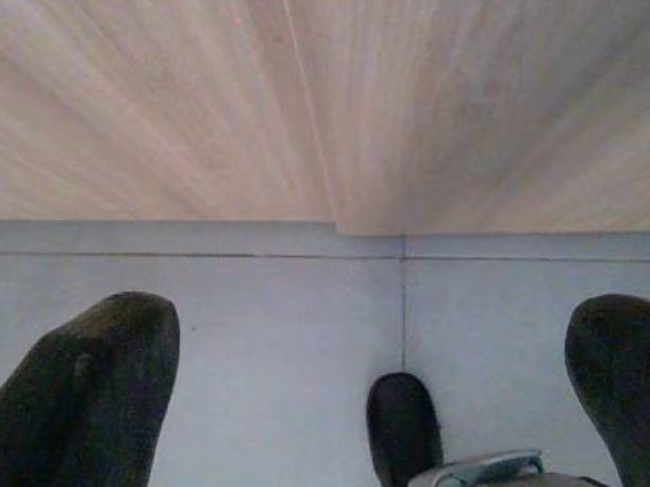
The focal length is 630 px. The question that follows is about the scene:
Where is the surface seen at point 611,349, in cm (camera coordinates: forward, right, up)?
(8.8, 4.0, -1.5)

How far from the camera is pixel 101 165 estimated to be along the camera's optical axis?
0.463 m

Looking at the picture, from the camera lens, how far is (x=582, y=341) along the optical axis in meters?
0.097

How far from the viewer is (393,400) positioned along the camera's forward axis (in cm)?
64.0

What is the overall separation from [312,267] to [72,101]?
1.263 feet

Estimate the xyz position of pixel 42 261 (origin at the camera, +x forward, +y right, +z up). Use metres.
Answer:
(0.702, -0.312, -0.020)

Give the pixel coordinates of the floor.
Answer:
[283,354]

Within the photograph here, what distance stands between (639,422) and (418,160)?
1.106 feet

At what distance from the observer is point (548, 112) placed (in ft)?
1.080

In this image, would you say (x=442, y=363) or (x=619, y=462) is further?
(x=442, y=363)

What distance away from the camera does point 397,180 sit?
45.4 centimetres

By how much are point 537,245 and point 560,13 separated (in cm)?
48.1

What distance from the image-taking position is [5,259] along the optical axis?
0.704 meters

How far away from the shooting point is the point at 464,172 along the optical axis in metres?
0.436

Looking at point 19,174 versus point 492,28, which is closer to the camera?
point 492,28

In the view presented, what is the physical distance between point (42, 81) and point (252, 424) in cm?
44.7

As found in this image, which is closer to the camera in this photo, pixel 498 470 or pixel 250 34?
pixel 250 34

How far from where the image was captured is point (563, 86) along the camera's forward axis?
0.973ft
